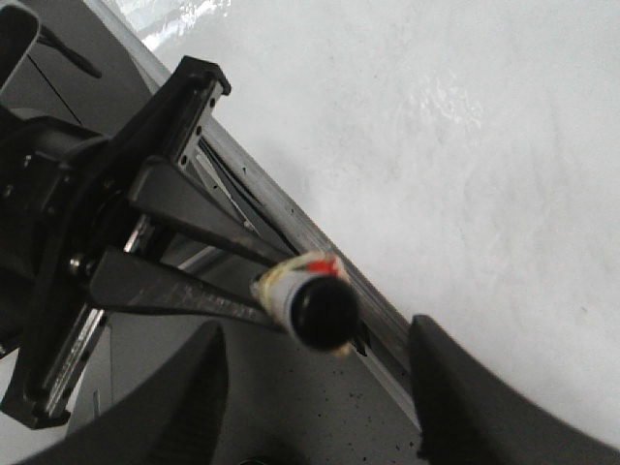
Input: Find the depth of pixel (37, 224).
Output: Approximately 17.2 cm
Input: Of the two, pixel (216, 60) and pixel (338, 383), which one is farther back?
Output: Pixel (338, 383)
Input: If you measured straight from pixel (338, 383) to pixel (223, 236) with a ruler, what would you get?
Output: Approximately 79.3 cm
Input: I'm checking: pixel (159, 214) further than 40 cm from the camera? Write 1 for yes and 0 for no.
Output: 0
Input: How far does pixel (57, 440) lie from the point of view of this shot?
Output: Approximately 41.3 cm
